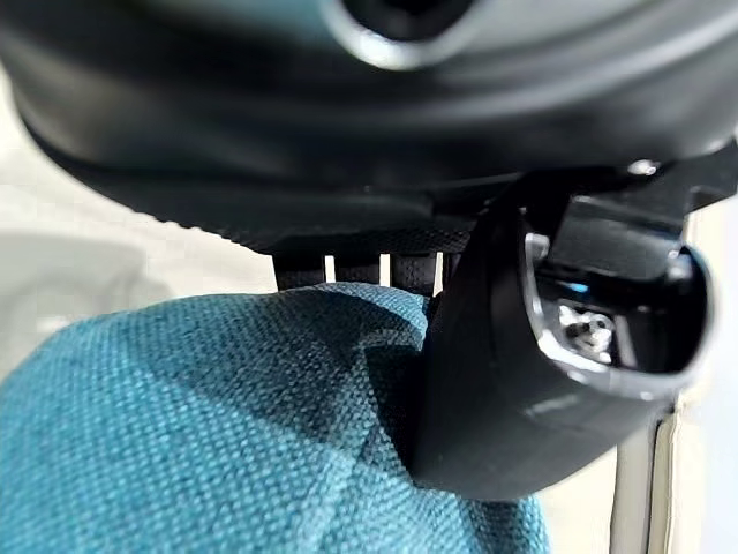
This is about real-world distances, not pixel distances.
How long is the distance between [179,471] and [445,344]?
0.188ft

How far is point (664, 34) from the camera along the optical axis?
42 mm

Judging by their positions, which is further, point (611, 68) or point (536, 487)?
point (536, 487)

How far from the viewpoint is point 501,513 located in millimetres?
84

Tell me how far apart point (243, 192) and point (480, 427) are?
6.0 cm

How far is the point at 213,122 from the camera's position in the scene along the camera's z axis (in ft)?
0.169

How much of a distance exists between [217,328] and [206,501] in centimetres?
3.4

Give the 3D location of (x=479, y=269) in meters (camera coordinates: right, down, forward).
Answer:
(0.017, -0.004, 0.065)

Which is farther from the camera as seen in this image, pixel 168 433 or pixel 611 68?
pixel 168 433

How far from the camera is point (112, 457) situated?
6.9 cm

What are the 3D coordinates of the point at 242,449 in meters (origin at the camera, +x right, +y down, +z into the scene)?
(-0.029, 0.032, 0.070)

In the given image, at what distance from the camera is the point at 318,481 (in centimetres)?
6.9

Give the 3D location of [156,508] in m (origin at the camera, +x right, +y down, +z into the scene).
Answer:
(-0.042, 0.040, 0.064)

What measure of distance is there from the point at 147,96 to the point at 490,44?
0.154 ft

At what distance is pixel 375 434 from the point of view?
2.97 inches

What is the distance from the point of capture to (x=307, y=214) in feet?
0.220

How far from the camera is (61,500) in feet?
0.215

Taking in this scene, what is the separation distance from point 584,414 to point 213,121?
7.2cm

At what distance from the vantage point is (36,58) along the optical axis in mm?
46

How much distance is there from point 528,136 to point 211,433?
7.9 cm

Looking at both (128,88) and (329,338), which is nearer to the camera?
(128,88)
